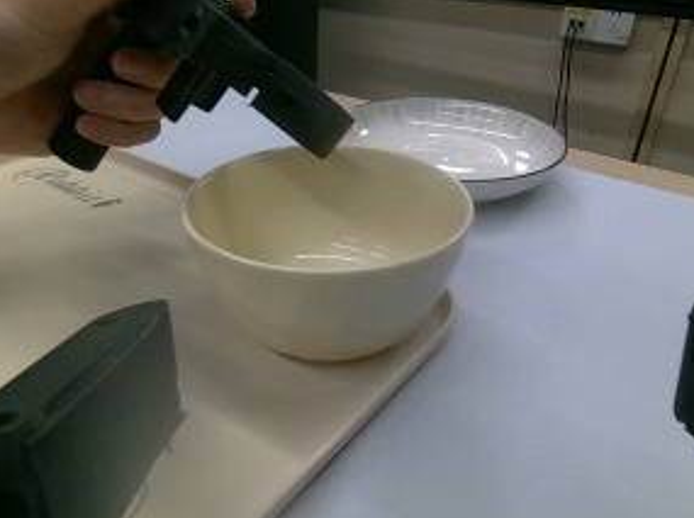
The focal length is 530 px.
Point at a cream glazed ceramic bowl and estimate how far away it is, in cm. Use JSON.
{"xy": [327, 239], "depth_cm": 29.0}
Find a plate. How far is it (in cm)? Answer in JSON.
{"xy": [485, 142], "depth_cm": 44.4}
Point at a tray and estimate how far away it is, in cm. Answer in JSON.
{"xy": [20, 244], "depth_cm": 30.9}
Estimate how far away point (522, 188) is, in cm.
34.6
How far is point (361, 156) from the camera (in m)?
0.27
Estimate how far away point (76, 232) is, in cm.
32.2
